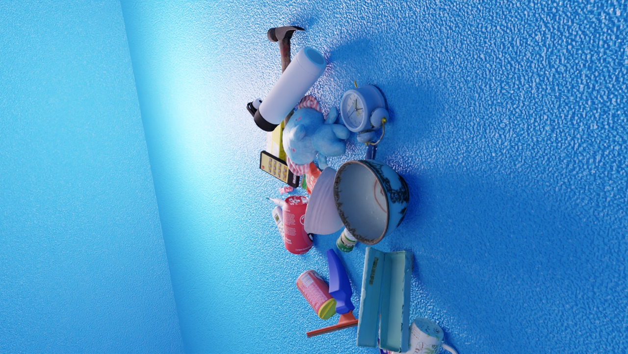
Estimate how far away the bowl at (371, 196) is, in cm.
84.2
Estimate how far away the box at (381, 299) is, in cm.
85.2
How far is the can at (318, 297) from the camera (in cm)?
116.7
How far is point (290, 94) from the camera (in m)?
0.987
